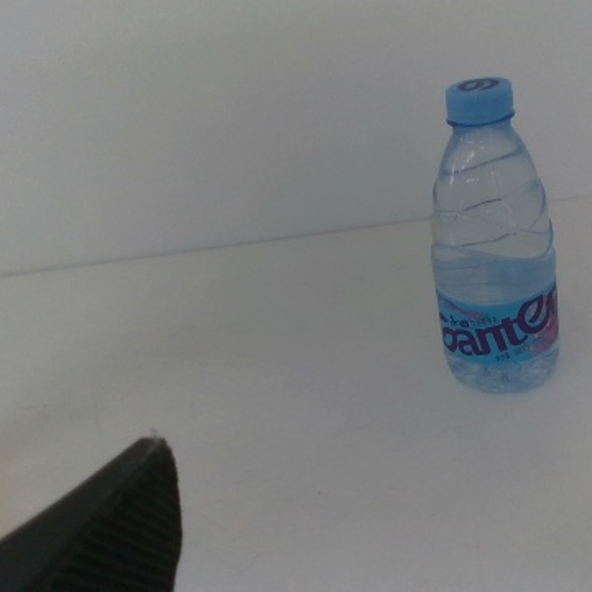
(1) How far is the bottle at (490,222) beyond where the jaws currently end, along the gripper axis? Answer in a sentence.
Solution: For the fingertips to be even with the bottle at (490,222), the arm must advance 0.257m.
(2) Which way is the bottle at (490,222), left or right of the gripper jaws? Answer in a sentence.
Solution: With the gripper as reference, the bottle at (490,222) sits to the right.
